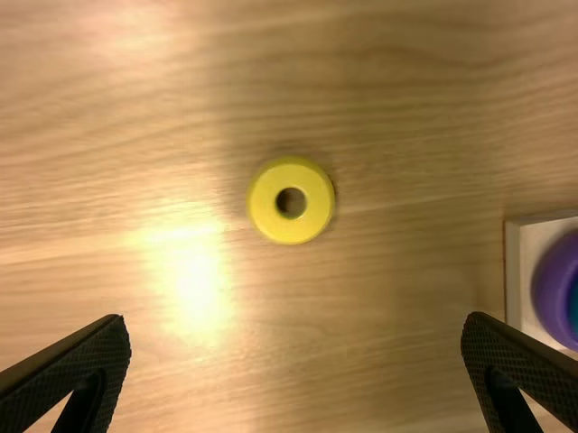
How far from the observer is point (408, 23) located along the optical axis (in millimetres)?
190

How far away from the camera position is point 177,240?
8.18 inches

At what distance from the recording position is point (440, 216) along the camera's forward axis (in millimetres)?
214

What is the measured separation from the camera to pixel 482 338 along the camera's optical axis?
73 millimetres

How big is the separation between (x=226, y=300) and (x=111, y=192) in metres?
0.092

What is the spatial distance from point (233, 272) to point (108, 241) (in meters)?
0.075

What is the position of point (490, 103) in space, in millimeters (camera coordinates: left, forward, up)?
(-115, 202, 64)

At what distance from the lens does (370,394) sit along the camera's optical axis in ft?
0.780

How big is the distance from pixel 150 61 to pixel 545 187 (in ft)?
0.791

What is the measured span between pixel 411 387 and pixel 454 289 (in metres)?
0.075

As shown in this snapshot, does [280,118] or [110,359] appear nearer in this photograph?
[110,359]

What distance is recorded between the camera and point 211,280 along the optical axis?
0.214 metres

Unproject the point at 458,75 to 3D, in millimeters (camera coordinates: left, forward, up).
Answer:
(-94, 197, 79)

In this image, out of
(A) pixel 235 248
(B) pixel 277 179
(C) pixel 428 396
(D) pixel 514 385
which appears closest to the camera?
(D) pixel 514 385

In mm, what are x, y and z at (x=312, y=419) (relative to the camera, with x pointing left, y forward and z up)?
(-14, 239, -140)

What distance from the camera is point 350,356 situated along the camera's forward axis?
0.757ft

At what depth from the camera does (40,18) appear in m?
0.179

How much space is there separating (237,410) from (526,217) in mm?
222

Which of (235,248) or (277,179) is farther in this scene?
(235,248)

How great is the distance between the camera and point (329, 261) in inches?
8.51

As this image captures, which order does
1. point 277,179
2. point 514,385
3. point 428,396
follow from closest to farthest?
1. point 514,385
2. point 277,179
3. point 428,396

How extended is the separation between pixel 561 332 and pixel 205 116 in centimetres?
22.8

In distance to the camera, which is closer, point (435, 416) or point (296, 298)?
point (296, 298)
